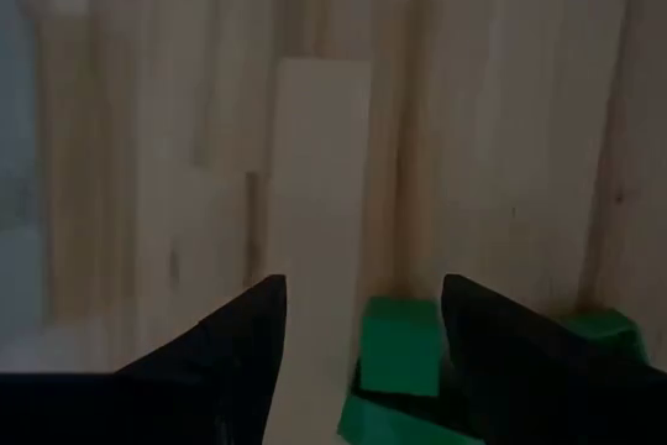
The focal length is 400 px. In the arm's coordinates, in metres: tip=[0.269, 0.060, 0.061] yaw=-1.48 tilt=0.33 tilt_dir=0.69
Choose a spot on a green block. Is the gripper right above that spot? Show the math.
Green block: pixel (400, 329)
Going straight down, the gripper lands at: (386, 258)
Offset right in the image: about 0.007 m
Offset up in the image: about -0.023 m
Image right, in the arm's axes = (cos(yaw), sin(yaw)) = (cos(-1.48), sin(-1.48)) = (0.091, -0.996)
Image up, in the arm's axes = (-sin(yaw), cos(yaw)) = (0.996, 0.091)
Move = offset right * image right + offset up * image up = 0.007 * (0.091, -0.996) + (-0.023) * (0.996, 0.091) = (-0.022, -0.009) m
Goal = tip + move = (0.269, 0.060) + (-0.022, -0.009) = (0.247, 0.051) m
Distance to move = sqrt((-0.022)^2 + (-0.009)^2) = 0.024 m
Lined up (within 0.02 m)? 0.024 >= 0.02, so no
